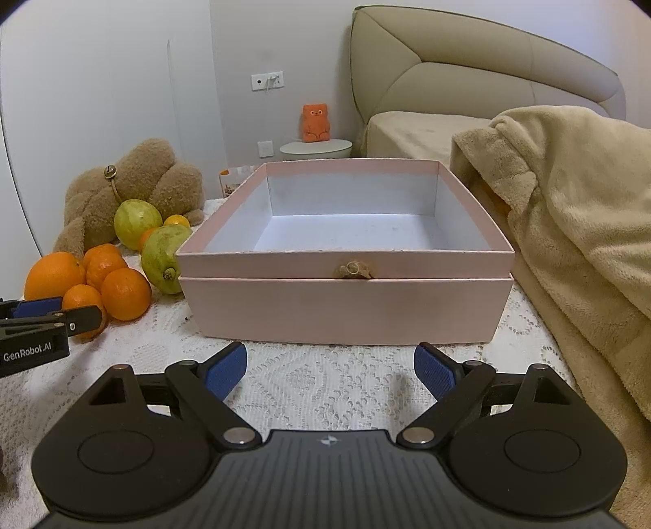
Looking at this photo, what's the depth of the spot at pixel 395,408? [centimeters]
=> I'd say 14.8 cm.
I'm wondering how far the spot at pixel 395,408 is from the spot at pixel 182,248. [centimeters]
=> approx 15.3 cm
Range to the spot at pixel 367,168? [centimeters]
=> Depth: 30.9 cm.
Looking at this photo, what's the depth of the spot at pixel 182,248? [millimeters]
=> That's 168 mm.
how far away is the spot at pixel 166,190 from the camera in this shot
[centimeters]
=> The spot at pixel 166,190 sits about 32.1 cm away.
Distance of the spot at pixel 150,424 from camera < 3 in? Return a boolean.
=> True
